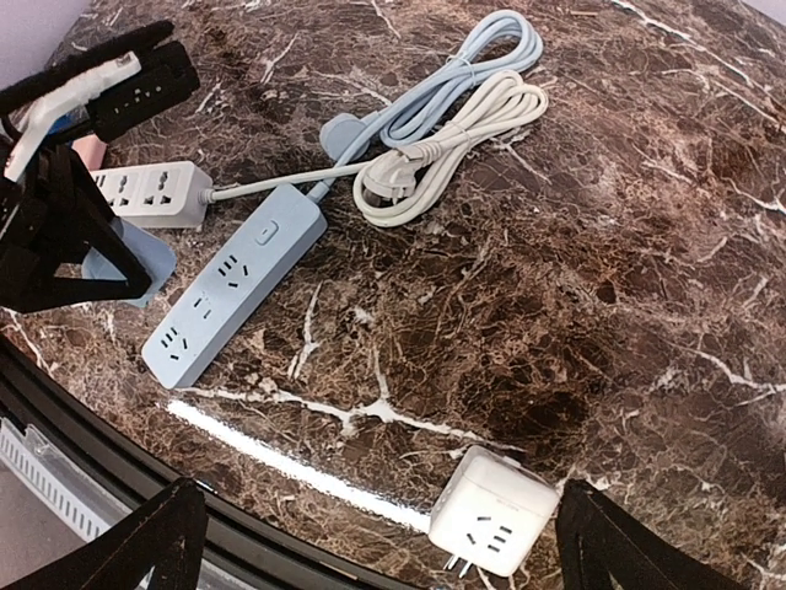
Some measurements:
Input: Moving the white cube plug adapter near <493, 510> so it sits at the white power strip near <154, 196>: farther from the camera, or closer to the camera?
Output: Farther
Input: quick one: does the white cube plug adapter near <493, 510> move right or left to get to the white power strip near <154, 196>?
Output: Left
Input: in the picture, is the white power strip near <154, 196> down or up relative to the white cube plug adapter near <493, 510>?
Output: Up
